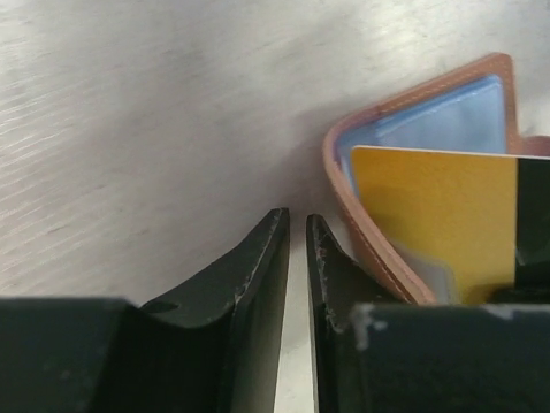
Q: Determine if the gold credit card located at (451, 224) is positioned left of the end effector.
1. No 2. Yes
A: 1
